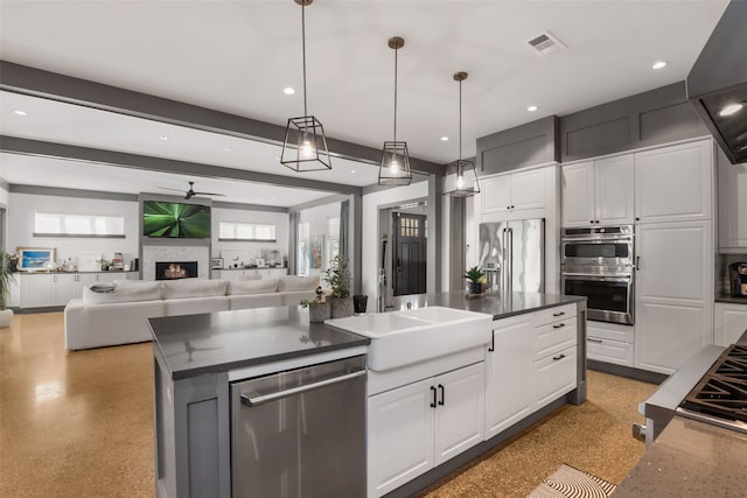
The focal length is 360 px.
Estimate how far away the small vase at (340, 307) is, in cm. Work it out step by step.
Endpoints: (330, 307), (353, 307)
Actual size ~ 13.2 cm
Size in pixels = 353 - 330 = 23 px
Distance = focal length * actual size / size in pixels = 360 * 13.2 / 23 = 206.6 cm
